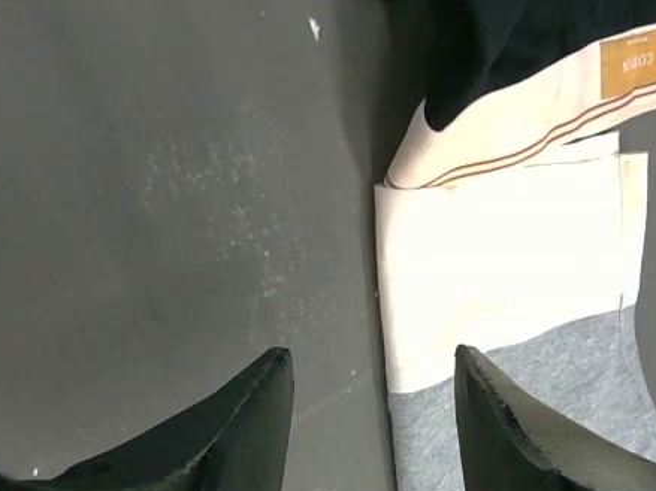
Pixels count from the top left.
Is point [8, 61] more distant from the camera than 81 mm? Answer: yes
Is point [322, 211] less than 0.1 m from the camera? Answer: no
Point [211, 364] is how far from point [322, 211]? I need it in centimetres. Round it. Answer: roughly 6 cm
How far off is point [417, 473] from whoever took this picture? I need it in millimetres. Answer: Roughly 224 mm.
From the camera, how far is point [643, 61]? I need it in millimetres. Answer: I'd estimate 259 mm.
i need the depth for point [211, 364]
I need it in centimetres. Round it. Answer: Estimated at 18 cm.
